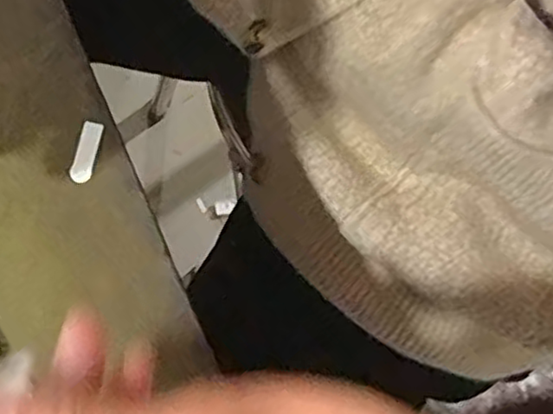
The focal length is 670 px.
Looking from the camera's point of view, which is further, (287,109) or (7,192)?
(287,109)

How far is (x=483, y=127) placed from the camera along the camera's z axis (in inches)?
13.32

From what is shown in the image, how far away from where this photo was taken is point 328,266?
430mm

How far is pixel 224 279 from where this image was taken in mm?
473

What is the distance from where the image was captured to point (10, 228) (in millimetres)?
235

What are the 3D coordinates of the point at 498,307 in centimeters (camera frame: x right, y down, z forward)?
(11.2, 5.3, 39.5)

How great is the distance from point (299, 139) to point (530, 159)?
0.114m

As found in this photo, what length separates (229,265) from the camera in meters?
0.477

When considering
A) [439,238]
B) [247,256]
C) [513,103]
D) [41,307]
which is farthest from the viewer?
[247,256]

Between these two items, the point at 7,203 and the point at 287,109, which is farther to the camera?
the point at 287,109

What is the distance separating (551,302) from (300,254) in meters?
0.134

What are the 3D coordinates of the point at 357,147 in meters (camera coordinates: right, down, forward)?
(0.043, -0.034, 0.407)

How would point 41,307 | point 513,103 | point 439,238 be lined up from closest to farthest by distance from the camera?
1. point 41,307
2. point 513,103
3. point 439,238

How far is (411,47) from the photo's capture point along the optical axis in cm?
32.6

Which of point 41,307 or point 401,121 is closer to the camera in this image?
point 41,307

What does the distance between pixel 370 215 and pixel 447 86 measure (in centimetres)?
8.2

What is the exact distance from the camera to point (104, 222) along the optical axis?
0.241m

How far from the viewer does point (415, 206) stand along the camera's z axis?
0.394 m

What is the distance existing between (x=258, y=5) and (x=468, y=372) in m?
0.251

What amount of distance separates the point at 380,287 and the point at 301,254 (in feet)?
0.167

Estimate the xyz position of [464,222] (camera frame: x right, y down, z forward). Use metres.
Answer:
(0.094, 0.008, 0.388)

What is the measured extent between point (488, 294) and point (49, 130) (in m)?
0.256

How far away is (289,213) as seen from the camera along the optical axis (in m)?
0.441
